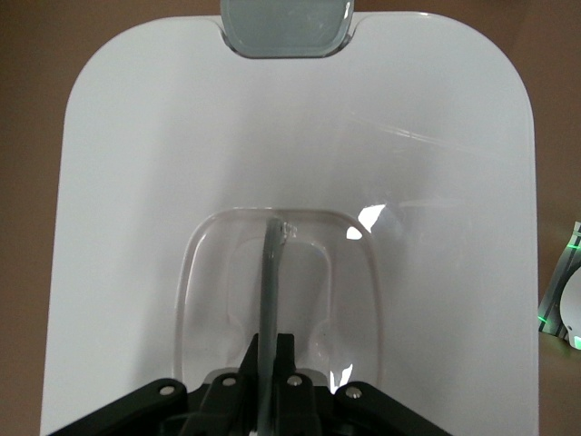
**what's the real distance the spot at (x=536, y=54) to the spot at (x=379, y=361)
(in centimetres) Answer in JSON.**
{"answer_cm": 43.5}

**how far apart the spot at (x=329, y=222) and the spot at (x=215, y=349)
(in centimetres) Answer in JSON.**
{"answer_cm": 8.2}

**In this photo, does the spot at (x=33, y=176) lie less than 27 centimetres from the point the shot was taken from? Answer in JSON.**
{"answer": false}

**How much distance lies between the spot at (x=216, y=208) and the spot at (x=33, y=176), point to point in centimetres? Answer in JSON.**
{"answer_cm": 34.1}

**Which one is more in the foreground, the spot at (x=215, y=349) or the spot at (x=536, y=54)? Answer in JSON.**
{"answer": "spot at (x=215, y=349)"}

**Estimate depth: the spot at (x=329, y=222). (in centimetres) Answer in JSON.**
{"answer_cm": 17.0}

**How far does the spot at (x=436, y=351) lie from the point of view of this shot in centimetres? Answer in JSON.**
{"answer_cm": 16.1}

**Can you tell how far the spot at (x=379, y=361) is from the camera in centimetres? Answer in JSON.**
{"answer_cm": 16.4}

